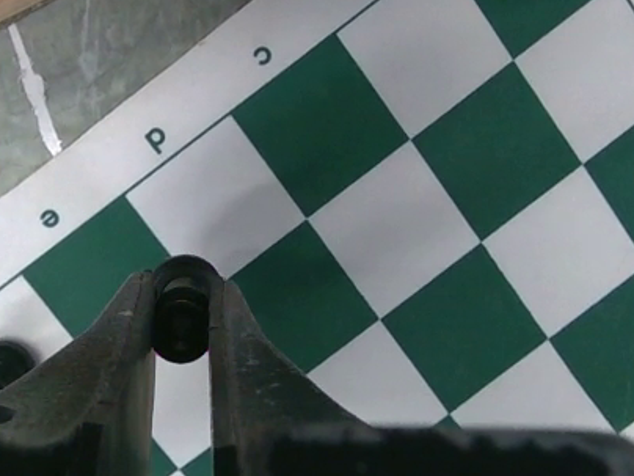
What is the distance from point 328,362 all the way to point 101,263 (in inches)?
2.84

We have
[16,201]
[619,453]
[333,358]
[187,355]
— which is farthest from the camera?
[333,358]

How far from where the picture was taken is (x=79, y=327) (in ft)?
0.61

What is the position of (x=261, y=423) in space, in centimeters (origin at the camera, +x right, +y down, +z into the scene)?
(-0.6, 2.0, 7.4)

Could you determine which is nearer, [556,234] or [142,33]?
[142,33]

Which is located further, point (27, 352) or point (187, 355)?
point (27, 352)

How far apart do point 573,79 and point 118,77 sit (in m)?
0.13

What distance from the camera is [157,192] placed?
18.6 centimetres

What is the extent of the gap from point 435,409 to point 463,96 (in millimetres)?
92

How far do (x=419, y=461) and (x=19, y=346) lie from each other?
17.5 cm

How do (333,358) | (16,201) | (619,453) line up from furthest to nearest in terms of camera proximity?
(333,358) → (16,201) → (619,453)

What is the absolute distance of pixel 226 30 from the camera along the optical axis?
0.18 metres

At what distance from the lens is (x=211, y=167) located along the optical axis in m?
0.19

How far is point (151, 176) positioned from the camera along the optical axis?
18.5cm

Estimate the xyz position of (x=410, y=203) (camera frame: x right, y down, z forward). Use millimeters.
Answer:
(26, -10, 201)

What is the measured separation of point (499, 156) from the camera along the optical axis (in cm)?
20.4

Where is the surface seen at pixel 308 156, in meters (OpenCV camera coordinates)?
(-0.003, -0.023, 0.193)

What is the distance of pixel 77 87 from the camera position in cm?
17.9

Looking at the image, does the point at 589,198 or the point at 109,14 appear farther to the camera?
the point at 589,198

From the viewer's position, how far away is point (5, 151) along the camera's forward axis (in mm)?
177

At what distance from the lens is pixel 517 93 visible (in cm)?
20.2

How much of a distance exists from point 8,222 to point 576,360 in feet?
0.56

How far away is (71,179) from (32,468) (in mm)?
149
